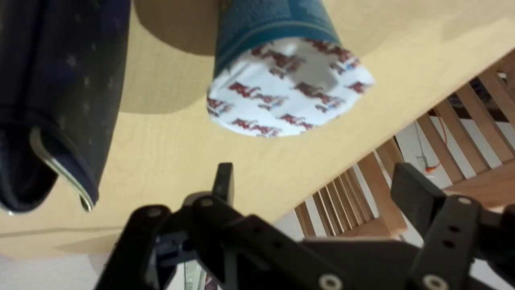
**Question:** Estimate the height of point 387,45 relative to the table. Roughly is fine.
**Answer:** 0 cm

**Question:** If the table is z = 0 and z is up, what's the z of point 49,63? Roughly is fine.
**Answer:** 10 cm

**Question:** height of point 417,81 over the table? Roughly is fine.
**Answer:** 0 cm

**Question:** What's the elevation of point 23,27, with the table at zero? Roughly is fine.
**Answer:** 9 cm

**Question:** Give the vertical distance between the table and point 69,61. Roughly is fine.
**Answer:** 9 cm

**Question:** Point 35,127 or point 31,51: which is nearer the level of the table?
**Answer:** point 31,51

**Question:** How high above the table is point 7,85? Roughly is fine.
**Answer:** 11 cm

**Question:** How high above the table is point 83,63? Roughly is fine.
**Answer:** 9 cm

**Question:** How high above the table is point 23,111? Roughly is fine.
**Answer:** 12 cm

